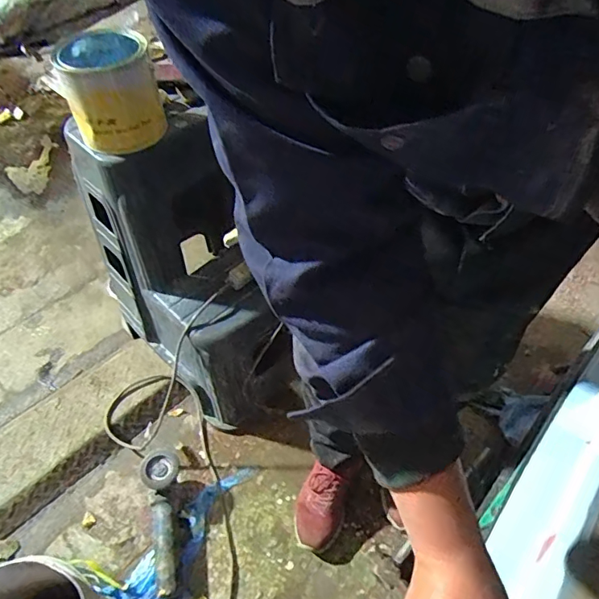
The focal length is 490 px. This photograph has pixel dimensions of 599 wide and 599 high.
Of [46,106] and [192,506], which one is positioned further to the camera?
[46,106]

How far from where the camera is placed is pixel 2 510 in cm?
110.5

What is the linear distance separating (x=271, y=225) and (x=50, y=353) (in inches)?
51.93

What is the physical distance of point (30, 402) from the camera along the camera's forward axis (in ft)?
4.283

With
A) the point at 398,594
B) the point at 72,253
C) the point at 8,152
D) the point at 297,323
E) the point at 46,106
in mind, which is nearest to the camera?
the point at 297,323

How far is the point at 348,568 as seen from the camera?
3.422ft

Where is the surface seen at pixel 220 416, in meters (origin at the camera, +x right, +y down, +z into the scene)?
(-0.199, 0.294, 1.224)

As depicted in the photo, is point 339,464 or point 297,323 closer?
point 297,323

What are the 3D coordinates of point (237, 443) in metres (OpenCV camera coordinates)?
(-0.154, 0.359, 1.221)

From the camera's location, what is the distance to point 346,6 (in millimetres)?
238

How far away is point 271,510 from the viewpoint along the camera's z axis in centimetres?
112.5

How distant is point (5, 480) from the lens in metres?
1.136

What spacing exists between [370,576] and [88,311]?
1.089 meters

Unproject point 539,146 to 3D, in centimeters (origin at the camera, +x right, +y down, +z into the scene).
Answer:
(11.8, -7.5, 24.1)

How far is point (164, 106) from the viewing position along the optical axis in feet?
3.229

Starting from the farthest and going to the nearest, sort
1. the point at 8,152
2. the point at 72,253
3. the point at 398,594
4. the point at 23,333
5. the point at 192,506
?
1. the point at 8,152
2. the point at 72,253
3. the point at 23,333
4. the point at 192,506
5. the point at 398,594

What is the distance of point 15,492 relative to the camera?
1.128 m

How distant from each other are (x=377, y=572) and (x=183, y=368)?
0.621m

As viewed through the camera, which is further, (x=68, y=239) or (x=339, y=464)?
(x=68, y=239)

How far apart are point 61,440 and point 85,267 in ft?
2.082

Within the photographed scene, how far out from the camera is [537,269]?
2.064 ft

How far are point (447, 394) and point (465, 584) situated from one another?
0.318 meters

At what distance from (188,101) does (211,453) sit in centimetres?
81.7
